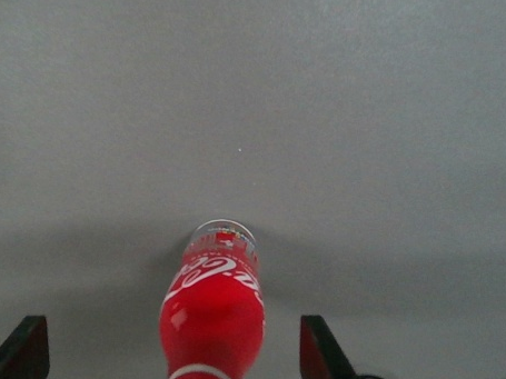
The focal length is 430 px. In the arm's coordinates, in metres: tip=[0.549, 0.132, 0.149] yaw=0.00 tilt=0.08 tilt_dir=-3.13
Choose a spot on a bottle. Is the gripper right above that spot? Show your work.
Bottle: pixel (214, 325)
Going straight down, the gripper lands at: (182, 279)
Error right in the image: about 0.016 m
Error up in the image: about -0.009 m
Image right, in the arm's axes = (cos(yaw), sin(yaw)) = (cos(0.00), sin(0.00)) = (1.000, 0.000)
Image up, in the arm's axes = (-sin(yaw), cos(yaw)) = (0.000, 1.000)
Move = error right * image right + error up * image up = 0.016 * (1.000, 0.000) + (-0.009) * (0.000, 1.000) = (0.016, -0.009) m
Goal = tip + move = (0.549, 0.132) + (0.016, -0.009) = (0.565, 0.123) m
Length of the move = sqrt(0.016^2 + (-0.009)^2) = 0.018 m
Lined up (within 0.02 m)? 0.018 < 0.02, so yes
